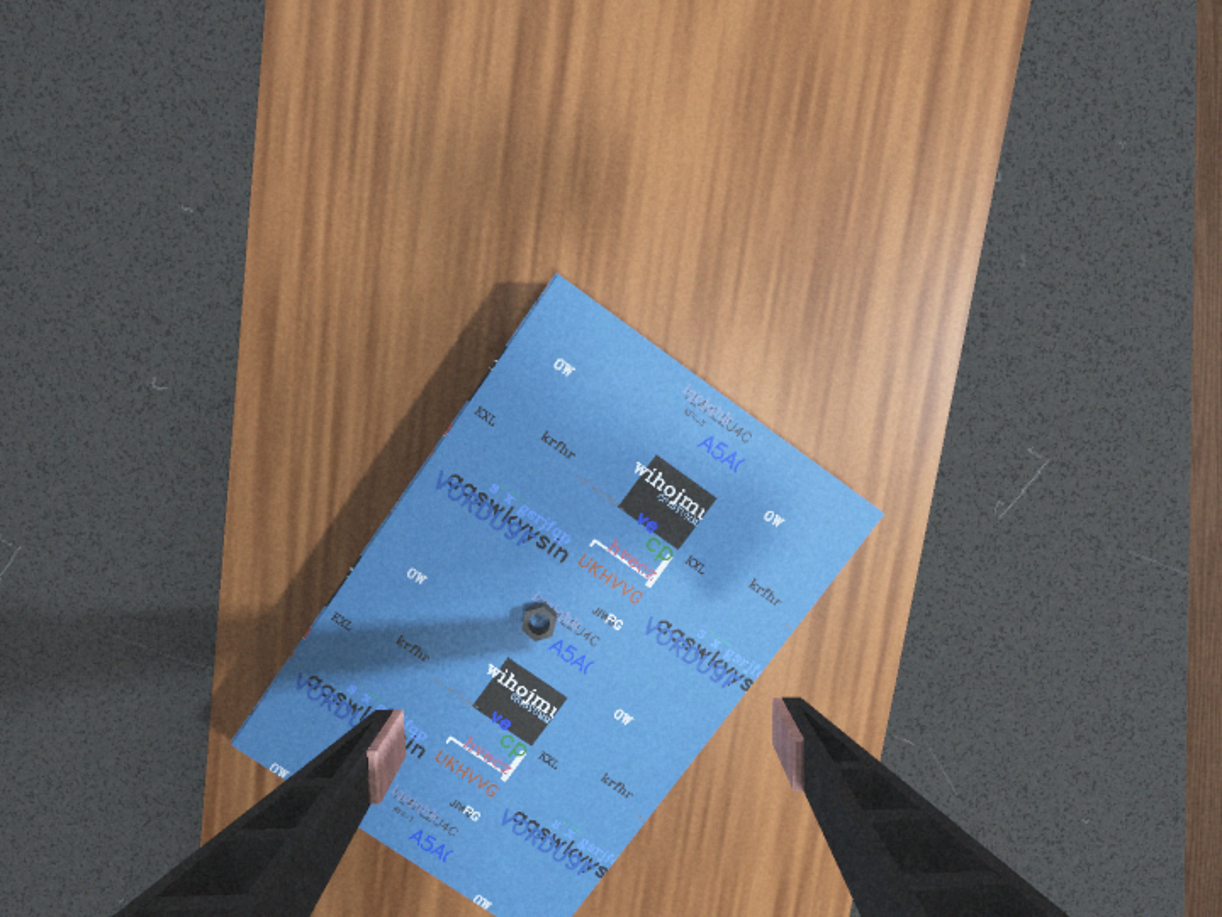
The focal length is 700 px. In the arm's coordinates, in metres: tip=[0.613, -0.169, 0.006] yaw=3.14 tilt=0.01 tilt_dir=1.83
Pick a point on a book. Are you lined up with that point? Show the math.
Book: pixel (630, 576)
Spot straight below the gripper: (594, 617)
Error right in the image ≈ 0.011 m
Error up in the image ≈ 0.012 m
Image right, in the arm's axes = (cos(yaw), sin(yaw)) = (cos(3.14), sin(3.14)) = (-1.000, 0.002)
Image up, in the arm's axes = (-sin(yaw), cos(yaw)) = (-0.002, -1.000)
Move = error right * image right + error up * image up = 0.011 * (-1.000, 0.002) + 0.012 * (-0.002, -1.000) = (-0.011, -0.012) m
New position = tip + move = (0.613, -0.169) + (-0.011, -0.012) = (0.602, -0.181) m
Distance to move = sqrt((-0.011)^2 + (-0.012)^2) = 0.016 m
Lined up (within 0.02 m)? 0.016 < 0.02, so yes
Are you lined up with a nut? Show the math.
Nut: pixel (535, 630)
Spot straight below the gripper: (594, 617)
Error right in the image ≈ -0.018 m
Error up in the image ≈ -0.003 m
Image right, in the arm's axes = (cos(yaw), sin(yaw)) = (cos(3.14), sin(3.14)) = (-1.000, 0.002)
Image up, in the arm's axes = (-sin(yaw), cos(yaw)) = (-0.002, -1.000)
Move = error right * image right + error up * image up = -0.018 * (-1.000, 0.002) + (-0.003) * (-0.002, -1.000) = (0.018, 0.003) m
New position = tip + move = (0.613, -0.169) + (0.018, 0.003) = (0.631, -0.166) m
Distance to move = sqrt(0.018^2 + 0.003^2) = 0.018 m
Lined up (within 0.02 m)? 0.018 < 0.02, so yes
